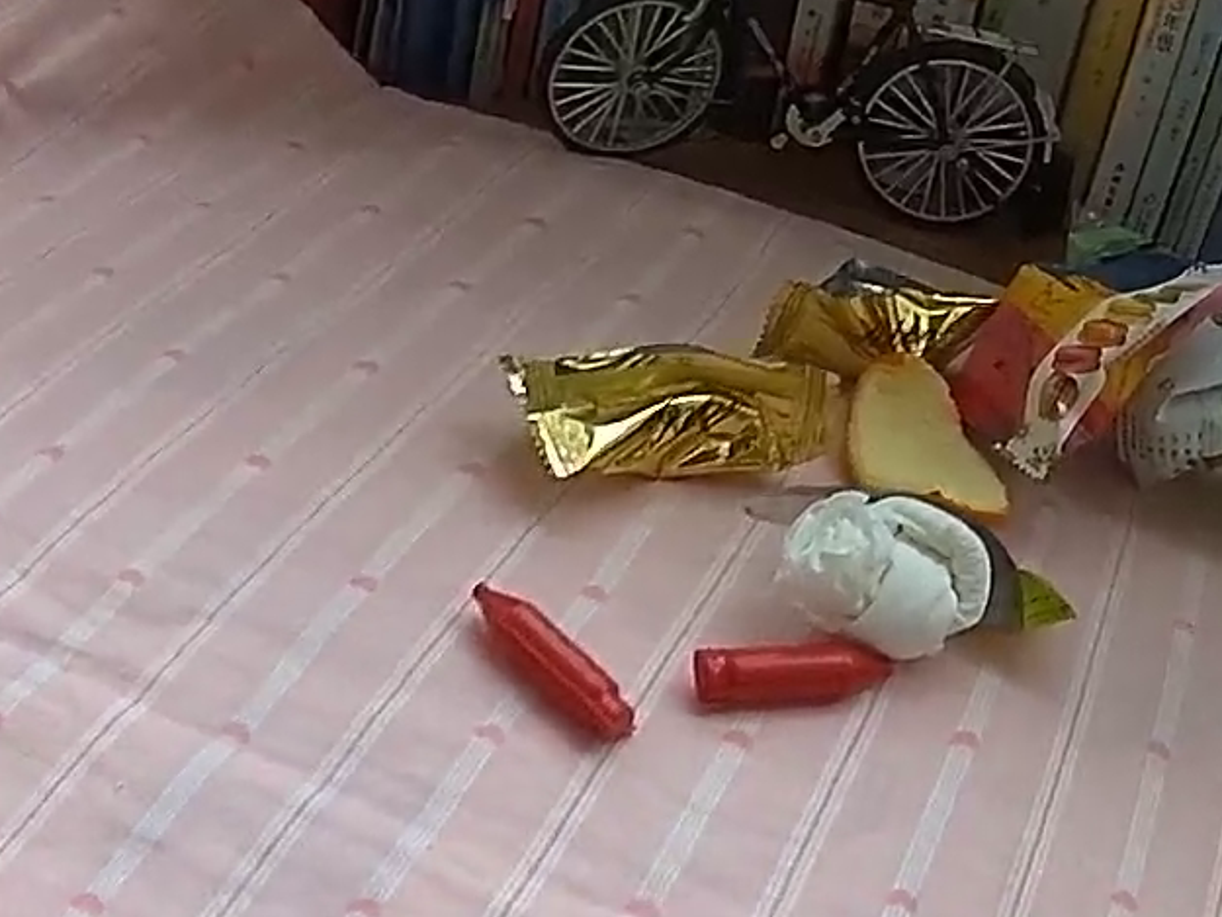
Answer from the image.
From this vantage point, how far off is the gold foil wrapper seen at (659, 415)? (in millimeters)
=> Roughly 345 millimeters.
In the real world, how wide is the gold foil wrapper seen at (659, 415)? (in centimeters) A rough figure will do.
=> 3 centimeters wide.
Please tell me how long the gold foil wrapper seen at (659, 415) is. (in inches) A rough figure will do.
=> Estimated 3 inches.
